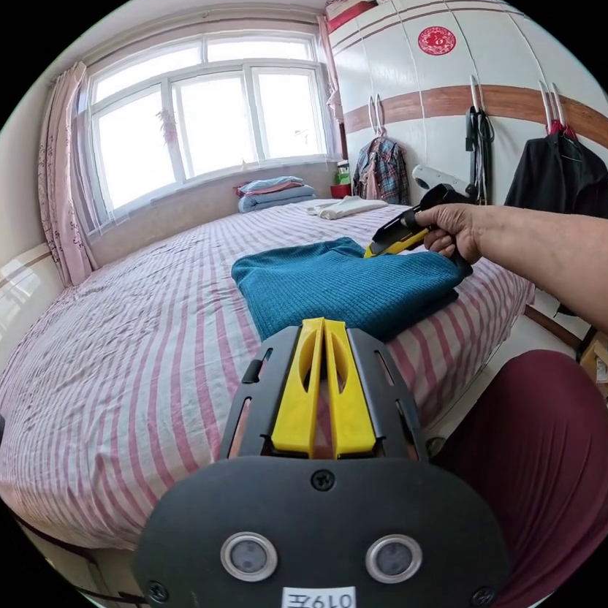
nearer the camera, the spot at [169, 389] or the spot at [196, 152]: The spot at [169, 389]
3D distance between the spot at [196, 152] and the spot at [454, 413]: 417.8 cm
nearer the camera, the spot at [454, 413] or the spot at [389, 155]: The spot at [454, 413]
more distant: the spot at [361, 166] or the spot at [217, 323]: The spot at [361, 166]
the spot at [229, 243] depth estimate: 111.7 cm
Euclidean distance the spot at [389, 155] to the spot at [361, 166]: 48.6 cm
